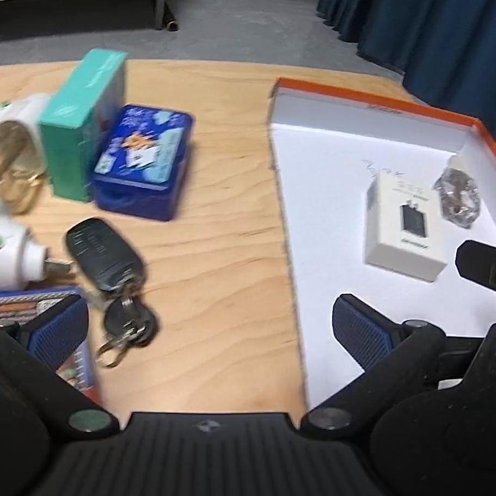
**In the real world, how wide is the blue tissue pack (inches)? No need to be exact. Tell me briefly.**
For the blue tissue pack, the width is 2 inches.

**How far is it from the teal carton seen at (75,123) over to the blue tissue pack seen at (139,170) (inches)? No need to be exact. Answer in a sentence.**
Measured in 3D, the distance from the teal carton seen at (75,123) to the blue tissue pack seen at (139,170) is 2 inches.

